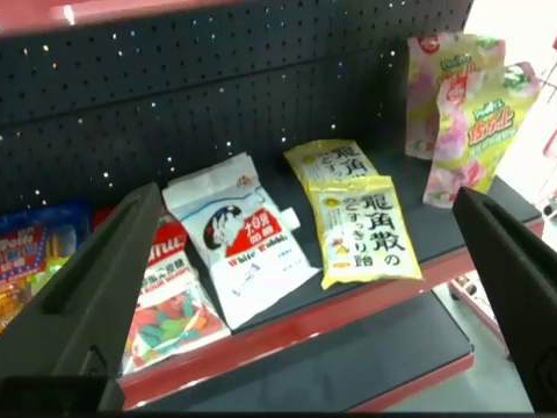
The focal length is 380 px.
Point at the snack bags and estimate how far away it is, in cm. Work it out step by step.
Position in the image: (357, 226)
Endpoints: (318, 237), (404, 226)
Apparent size = sqrt((404 - 318)^2 + (237 - 226)^2) = 87 px
Physical size ≈ 12.5 cm
Depth = focal length * physical size / apparent size = 380 * 12.5 / 87 = 54.6 cm
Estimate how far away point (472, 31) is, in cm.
67.5
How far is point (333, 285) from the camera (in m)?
0.504
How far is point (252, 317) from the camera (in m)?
0.476
